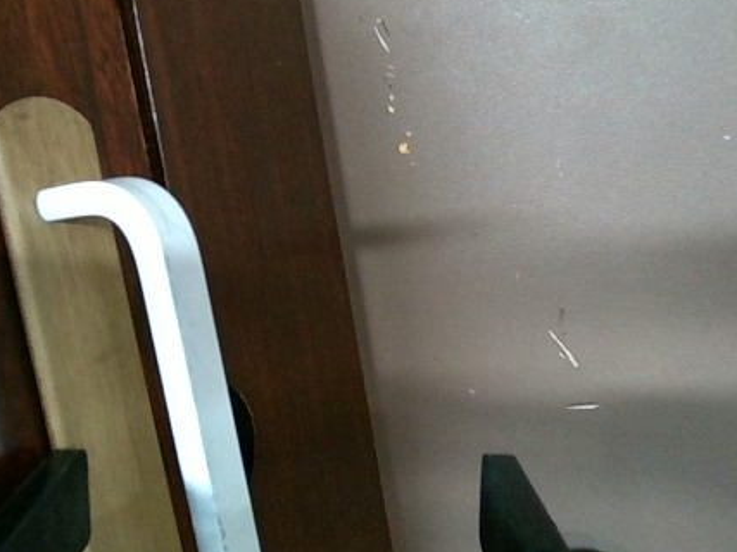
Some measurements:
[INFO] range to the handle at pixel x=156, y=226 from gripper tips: 2.8 in
